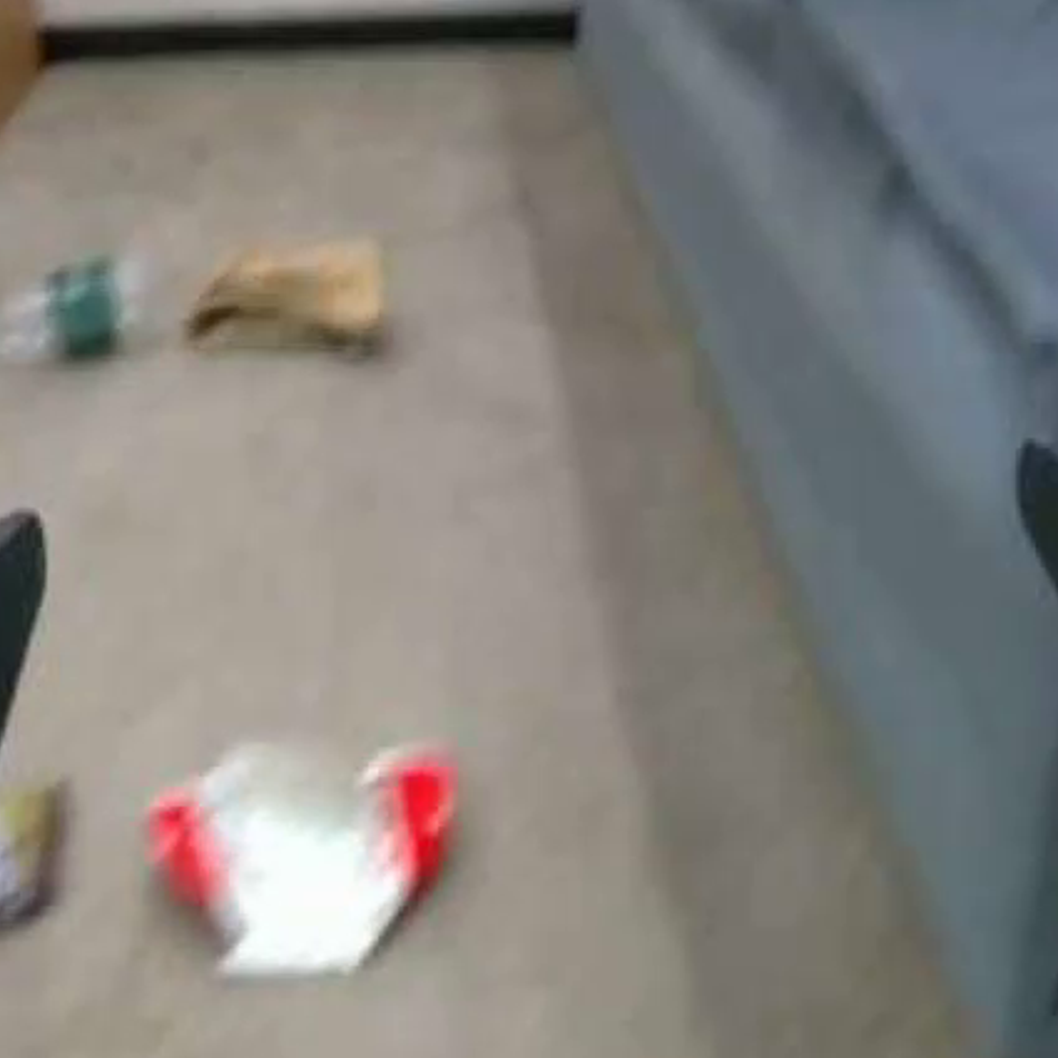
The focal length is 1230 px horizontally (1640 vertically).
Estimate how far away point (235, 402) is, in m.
1.05
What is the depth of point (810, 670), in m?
0.76
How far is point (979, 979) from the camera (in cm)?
53.2
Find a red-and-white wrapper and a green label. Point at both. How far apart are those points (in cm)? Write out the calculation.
Red-and-white wrapper: pixel (309, 842), depth ≈ 62.2 cm
Green label: pixel (48, 314), depth ≈ 109.8 cm
Difference across the image ≈ 35.8 cm
Depth difference = 109.8 - 62.2 = 47.6 cm
Straight-line distance = √(difference across the image² + depth difference²) = √(35.8² + 47.6²) = 59.6 cm
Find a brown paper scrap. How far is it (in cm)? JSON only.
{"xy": [294, 294], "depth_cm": 111.2}
